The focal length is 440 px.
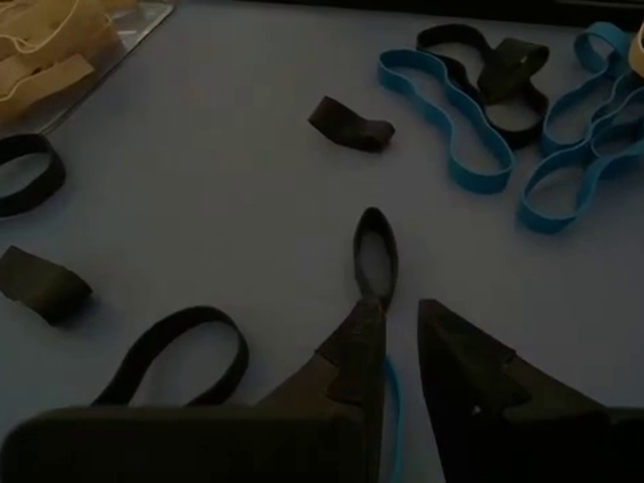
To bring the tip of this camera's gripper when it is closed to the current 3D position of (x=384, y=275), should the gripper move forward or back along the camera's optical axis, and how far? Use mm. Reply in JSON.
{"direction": "forward", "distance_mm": 126}

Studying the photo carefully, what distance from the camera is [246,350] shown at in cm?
21.3

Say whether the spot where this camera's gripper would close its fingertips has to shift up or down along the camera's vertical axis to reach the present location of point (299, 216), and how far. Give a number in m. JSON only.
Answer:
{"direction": "up", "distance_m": 0.035}

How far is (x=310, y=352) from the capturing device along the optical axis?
21.5 centimetres

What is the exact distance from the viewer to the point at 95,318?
243mm

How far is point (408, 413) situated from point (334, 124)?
0.617 ft

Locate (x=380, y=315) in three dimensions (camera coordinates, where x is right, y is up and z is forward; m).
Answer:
(0.013, -0.016, 0.092)

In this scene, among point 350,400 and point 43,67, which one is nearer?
point 350,400

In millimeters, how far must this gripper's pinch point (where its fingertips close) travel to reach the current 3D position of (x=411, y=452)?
103

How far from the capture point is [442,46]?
36.0 centimetres

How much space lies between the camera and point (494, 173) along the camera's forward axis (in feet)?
0.821

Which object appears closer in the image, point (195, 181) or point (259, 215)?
point (259, 215)

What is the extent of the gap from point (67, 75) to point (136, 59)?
62 mm

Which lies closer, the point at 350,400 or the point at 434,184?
the point at 350,400

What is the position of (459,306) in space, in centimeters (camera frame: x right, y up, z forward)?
(7.1, -3.4, 21.8)

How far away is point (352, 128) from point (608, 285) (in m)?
0.180

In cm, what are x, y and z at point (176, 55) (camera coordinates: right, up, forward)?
(-12.8, 16.5, 39.9)

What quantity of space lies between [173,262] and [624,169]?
28.0 cm

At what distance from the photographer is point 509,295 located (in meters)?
0.218

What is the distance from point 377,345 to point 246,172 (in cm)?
23.6

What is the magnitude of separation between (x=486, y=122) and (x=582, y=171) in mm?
67

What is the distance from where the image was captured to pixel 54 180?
306mm

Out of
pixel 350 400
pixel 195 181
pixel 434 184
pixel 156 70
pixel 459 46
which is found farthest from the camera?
pixel 156 70

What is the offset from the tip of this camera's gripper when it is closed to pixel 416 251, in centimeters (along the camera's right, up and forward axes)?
(3.3, 1.4, 13.4)

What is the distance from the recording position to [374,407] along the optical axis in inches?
2.64

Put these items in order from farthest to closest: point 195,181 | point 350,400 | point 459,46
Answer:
point 459,46 > point 195,181 > point 350,400

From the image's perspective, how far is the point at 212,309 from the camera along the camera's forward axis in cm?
22.4
